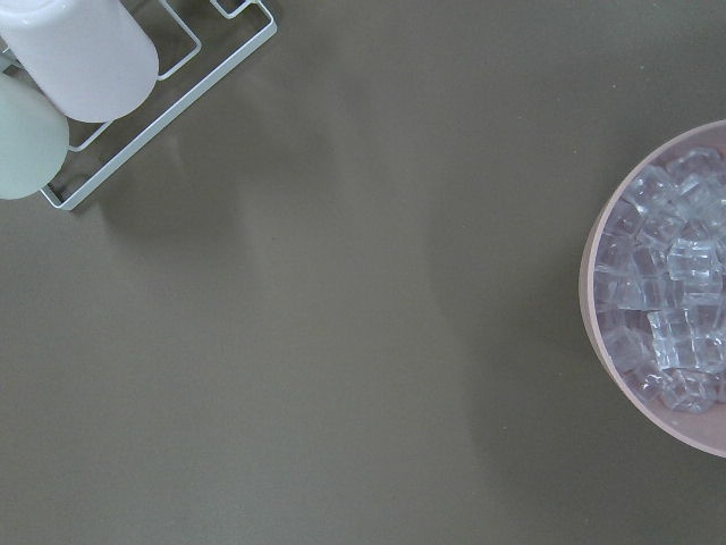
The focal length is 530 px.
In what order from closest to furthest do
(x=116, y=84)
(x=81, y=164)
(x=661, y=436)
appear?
1. (x=116, y=84)
2. (x=661, y=436)
3. (x=81, y=164)

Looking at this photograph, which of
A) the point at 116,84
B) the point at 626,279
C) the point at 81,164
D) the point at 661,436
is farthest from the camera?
the point at 81,164

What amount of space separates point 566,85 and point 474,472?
30.6 cm

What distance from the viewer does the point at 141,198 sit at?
16.76 inches

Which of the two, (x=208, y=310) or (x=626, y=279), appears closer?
(x=626, y=279)

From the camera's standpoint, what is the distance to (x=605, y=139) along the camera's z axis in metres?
0.403

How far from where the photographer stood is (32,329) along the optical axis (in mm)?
430

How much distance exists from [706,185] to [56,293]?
1.578 feet

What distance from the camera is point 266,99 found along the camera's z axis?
0.420m

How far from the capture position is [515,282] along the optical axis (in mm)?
406

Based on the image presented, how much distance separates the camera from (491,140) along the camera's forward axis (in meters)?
0.409

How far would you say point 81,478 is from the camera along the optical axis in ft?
1.391

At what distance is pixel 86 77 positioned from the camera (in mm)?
306

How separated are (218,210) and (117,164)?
8.9 centimetres

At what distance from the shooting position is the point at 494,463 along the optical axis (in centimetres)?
40.4

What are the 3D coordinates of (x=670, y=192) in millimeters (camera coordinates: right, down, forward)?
(191, -52, 328)

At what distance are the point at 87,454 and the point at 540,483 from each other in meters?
0.358

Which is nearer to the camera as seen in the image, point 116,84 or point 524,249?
point 116,84

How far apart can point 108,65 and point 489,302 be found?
30.3 cm

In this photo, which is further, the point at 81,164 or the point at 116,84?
the point at 81,164

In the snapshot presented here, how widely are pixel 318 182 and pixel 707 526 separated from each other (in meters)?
0.393

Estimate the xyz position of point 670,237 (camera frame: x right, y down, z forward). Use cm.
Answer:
(19.7, -2.4, 33.8)

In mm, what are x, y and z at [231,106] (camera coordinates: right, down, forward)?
(-105, -135, 422)
